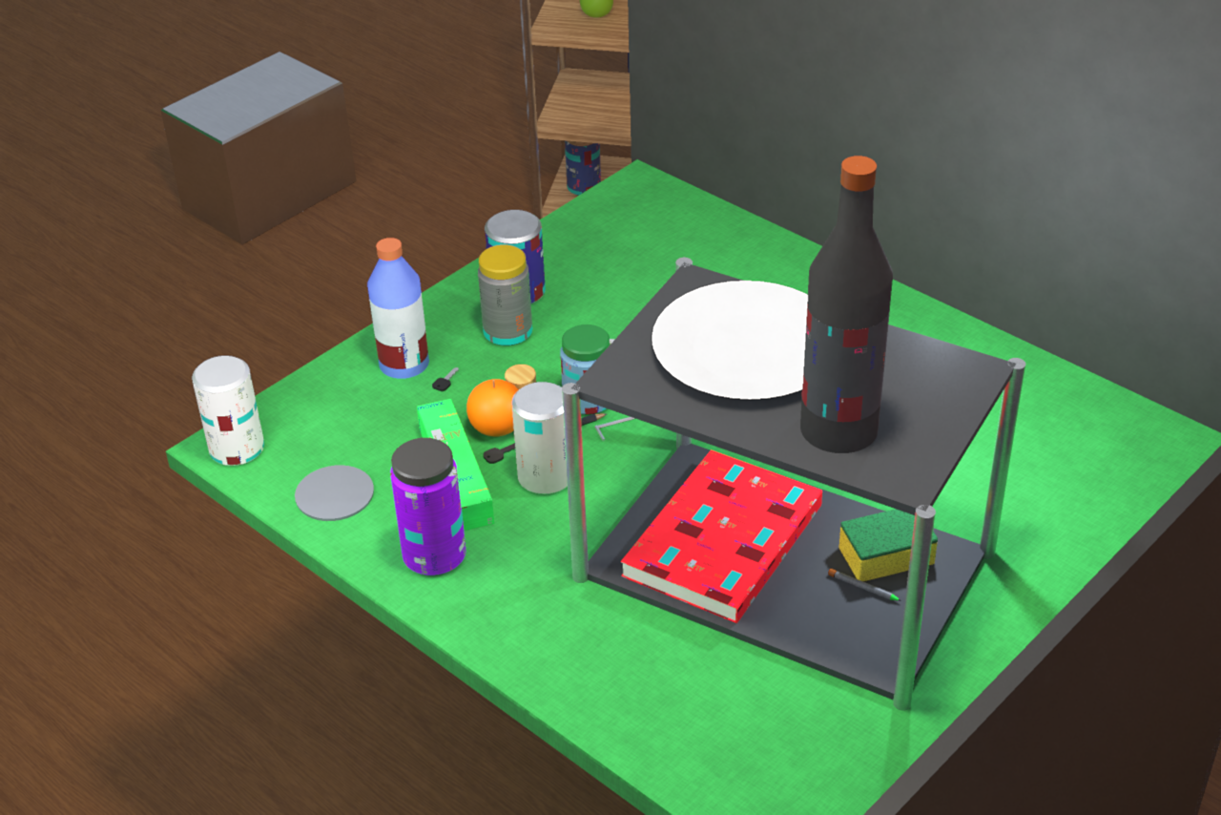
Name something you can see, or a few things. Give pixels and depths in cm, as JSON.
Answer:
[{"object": "coaster", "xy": [334, 492], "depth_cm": 206.6}, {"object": "book", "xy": [722, 535], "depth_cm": 195.4}]

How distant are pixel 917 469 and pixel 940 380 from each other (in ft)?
0.450

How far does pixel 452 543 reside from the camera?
1.941 metres

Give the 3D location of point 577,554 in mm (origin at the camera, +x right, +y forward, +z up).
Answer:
(-36, 1922, -160)

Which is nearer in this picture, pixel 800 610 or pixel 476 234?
pixel 800 610

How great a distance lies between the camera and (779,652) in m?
1.859

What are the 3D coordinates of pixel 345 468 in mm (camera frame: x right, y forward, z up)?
(-315, 2099, -72)

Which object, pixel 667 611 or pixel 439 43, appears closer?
pixel 667 611

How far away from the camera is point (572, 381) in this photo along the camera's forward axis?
2.132 meters

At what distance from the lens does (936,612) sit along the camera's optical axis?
6.199ft

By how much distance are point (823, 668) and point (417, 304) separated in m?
0.696

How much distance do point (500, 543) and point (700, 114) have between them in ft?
2.525

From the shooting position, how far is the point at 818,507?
2014 mm

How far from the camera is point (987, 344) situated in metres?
2.251

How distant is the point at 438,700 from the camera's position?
9.627 feet

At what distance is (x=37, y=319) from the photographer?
3.768 meters

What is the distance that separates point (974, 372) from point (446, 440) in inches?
25.12

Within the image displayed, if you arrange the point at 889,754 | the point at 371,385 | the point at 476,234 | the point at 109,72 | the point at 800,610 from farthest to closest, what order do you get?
the point at 109,72, the point at 476,234, the point at 371,385, the point at 800,610, the point at 889,754
